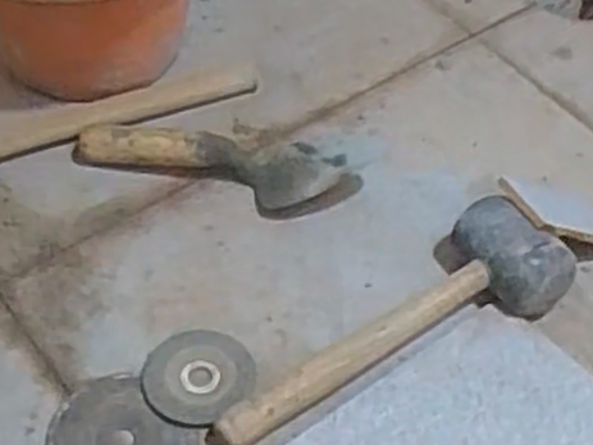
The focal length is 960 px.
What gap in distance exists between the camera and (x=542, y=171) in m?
0.82

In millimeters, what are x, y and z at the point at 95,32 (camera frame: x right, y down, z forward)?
(-172, -162, 828)

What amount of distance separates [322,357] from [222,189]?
19.9cm

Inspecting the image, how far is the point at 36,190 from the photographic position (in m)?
0.79

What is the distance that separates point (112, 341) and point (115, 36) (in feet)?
0.91

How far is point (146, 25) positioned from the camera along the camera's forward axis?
2.649 feet

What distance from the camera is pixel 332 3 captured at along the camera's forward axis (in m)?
0.96

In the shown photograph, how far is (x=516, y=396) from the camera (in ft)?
2.15

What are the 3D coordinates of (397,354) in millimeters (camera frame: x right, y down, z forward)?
(73, 95, 687)

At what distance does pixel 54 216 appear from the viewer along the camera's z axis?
77.5cm

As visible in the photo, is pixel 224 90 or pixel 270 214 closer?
pixel 270 214

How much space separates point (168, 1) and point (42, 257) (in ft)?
0.76

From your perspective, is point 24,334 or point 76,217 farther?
point 76,217

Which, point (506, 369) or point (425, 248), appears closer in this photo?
point (506, 369)

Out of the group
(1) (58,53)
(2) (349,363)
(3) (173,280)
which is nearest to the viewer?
(2) (349,363)

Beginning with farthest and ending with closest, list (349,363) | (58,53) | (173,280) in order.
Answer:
(58,53)
(173,280)
(349,363)

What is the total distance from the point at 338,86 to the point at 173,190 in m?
0.19

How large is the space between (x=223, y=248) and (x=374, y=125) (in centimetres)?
18.9

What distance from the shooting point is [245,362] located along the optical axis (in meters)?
0.68

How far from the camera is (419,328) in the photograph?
2.222 ft

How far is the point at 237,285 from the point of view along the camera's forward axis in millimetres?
732

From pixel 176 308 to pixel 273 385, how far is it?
11.3 cm

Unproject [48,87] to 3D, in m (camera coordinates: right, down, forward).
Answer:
(-0.220, -0.119, 0.858)
